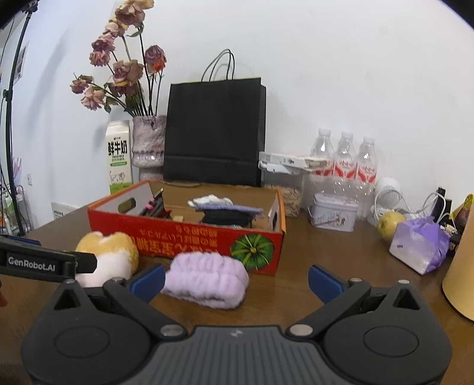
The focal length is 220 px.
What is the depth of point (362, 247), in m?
0.392
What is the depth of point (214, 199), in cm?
33.6
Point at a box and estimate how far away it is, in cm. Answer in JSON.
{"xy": [257, 246], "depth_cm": 28.8}
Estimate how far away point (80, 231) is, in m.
0.385
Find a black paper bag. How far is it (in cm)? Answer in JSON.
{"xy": [214, 120], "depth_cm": 49.2}
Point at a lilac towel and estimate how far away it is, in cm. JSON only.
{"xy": [211, 280], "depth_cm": 22.5}
